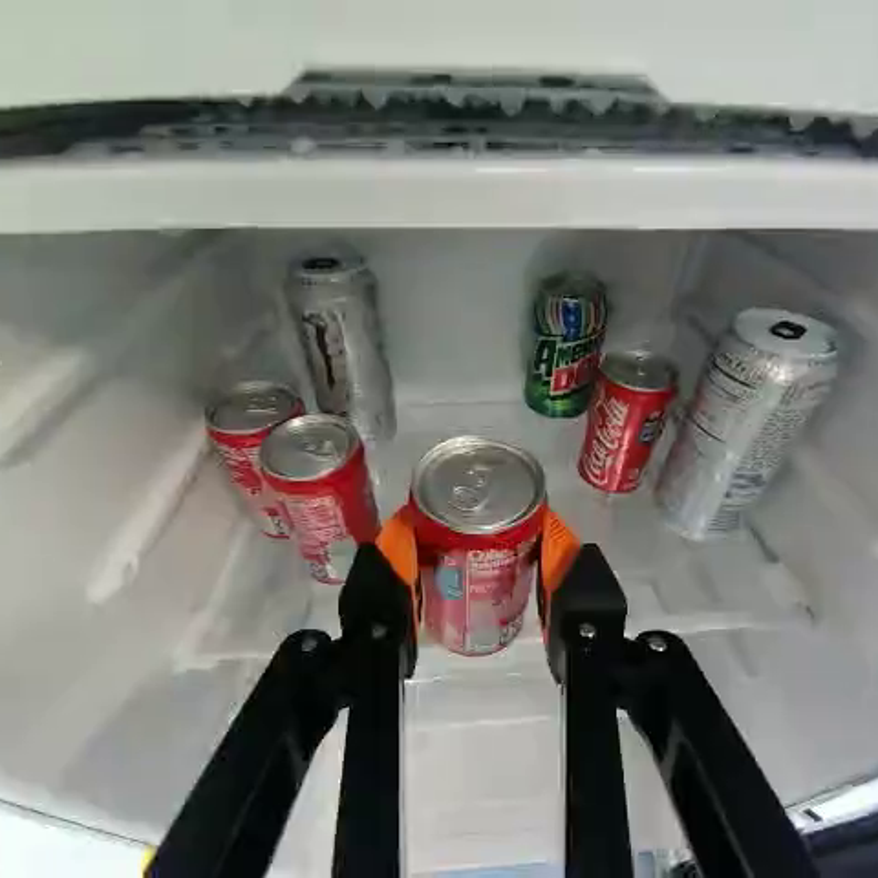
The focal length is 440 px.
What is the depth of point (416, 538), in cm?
17.5
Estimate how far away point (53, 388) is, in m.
0.176
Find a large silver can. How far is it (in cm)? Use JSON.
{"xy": [745, 428], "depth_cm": 26.2}
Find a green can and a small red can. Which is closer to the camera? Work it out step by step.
Green can: pixel (566, 348), depth ≈ 38.8 cm
Small red can: pixel (628, 425), depth ≈ 33.0 cm
Depths: 33.0 < 38.8
Closer to the camera: small red can
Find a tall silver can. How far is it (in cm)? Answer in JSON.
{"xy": [346, 357], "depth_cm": 32.5}
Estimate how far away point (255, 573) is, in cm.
31.3
